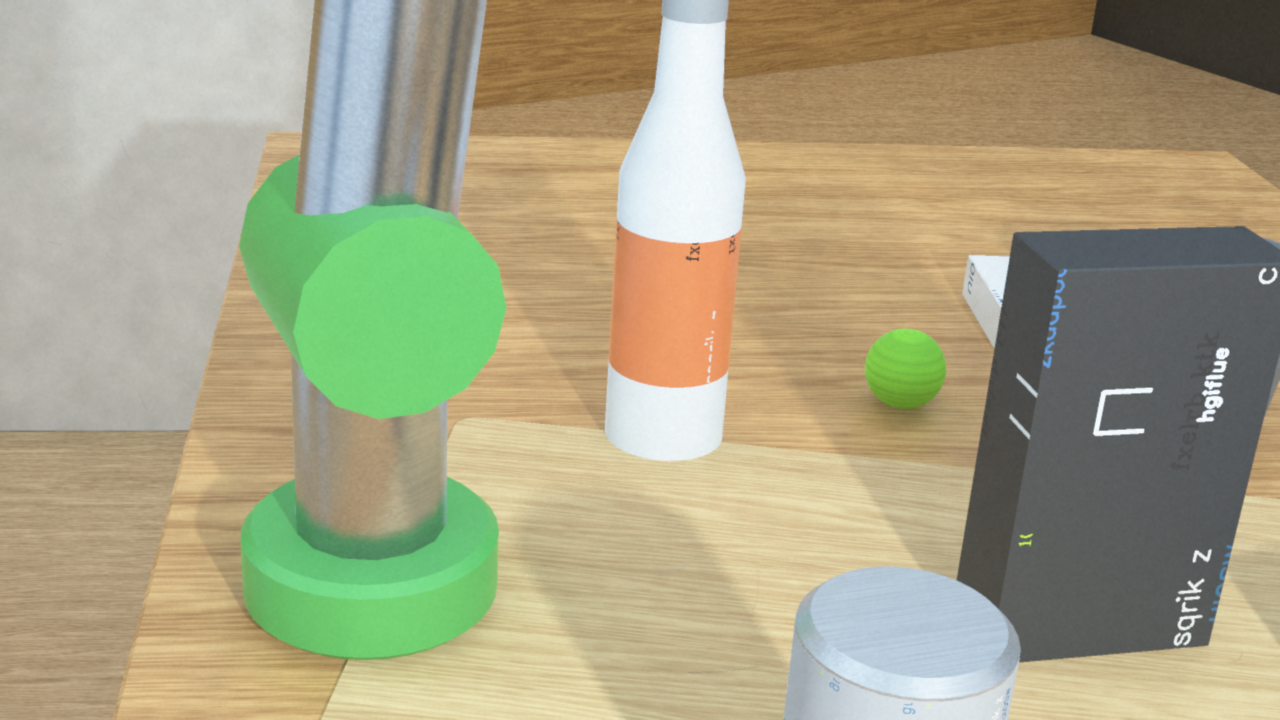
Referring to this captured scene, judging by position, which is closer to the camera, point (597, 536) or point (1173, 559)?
point (1173, 559)

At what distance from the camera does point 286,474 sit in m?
0.794

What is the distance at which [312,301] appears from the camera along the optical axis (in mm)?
591

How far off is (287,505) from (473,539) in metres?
0.081

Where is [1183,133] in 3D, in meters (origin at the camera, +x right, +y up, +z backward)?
(1.238, 0.516, -3.817)

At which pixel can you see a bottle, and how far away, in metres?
(677, 250), 0.779 metres

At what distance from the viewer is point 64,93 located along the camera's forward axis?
6.663 ft

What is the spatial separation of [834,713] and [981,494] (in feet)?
0.743

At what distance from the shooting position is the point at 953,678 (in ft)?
1.534

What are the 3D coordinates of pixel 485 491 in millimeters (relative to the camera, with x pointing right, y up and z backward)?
(-73, -62, -788)

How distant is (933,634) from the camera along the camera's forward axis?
0.486m

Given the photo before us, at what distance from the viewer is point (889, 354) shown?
0.876 metres

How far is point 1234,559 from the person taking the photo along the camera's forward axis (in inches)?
30.41

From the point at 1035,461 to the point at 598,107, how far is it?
3150 mm

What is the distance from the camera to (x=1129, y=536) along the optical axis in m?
0.670

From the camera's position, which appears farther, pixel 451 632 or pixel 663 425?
pixel 663 425

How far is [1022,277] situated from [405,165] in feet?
0.775

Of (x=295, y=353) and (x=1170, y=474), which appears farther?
(x=1170, y=474)
